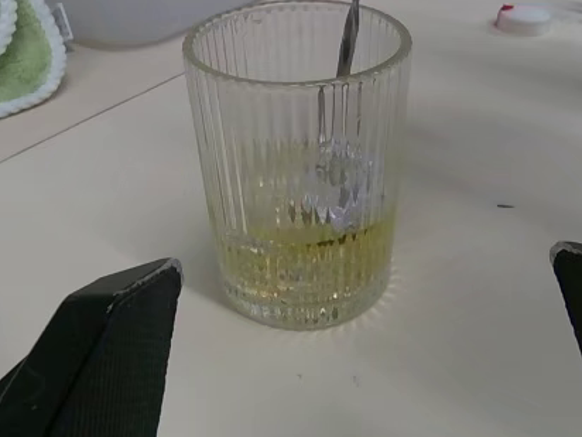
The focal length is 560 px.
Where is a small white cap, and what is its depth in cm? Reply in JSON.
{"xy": [524, 20], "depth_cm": 40.6}
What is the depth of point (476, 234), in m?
0.240
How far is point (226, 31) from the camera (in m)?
0.193
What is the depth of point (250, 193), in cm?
18.2
